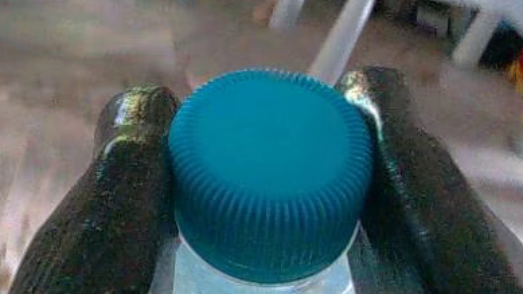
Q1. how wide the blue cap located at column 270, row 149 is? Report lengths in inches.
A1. 1.1 inches.

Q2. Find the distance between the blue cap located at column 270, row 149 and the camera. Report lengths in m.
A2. 0.077 metres.

